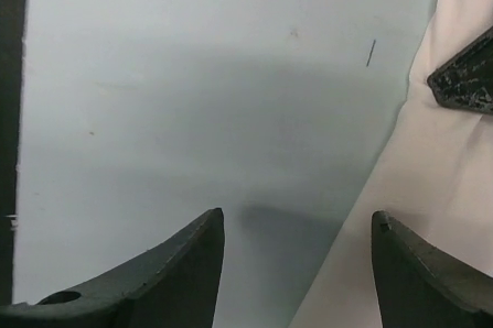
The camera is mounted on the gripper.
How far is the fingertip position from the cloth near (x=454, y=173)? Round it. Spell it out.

six centimetres

